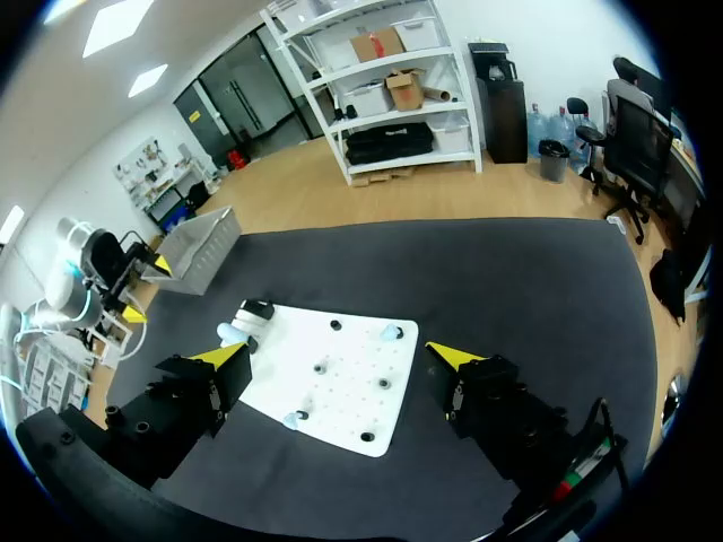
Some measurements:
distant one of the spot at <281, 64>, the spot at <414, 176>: spot at <281, 64>
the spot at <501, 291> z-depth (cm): 24.7
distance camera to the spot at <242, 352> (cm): 9.3
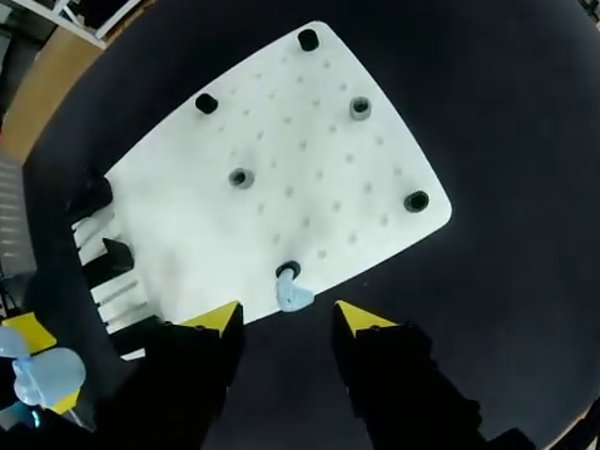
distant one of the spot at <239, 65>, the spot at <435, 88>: spot at <239, 65>
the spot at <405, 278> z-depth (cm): 14.4
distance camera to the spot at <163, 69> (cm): 17.9
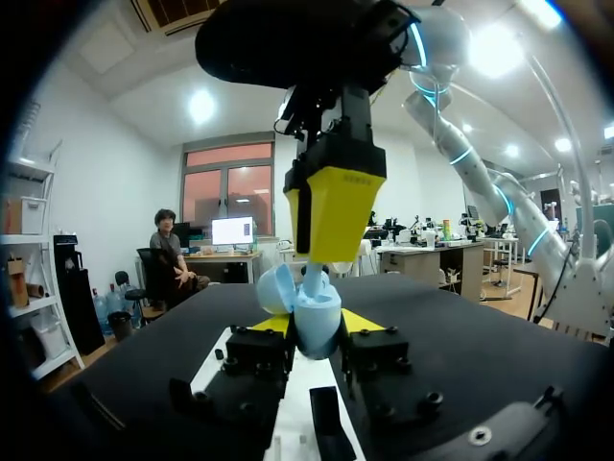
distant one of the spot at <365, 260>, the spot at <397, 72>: spot at <365, 260>
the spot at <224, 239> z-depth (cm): 218.9
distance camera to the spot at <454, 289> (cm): 149.2
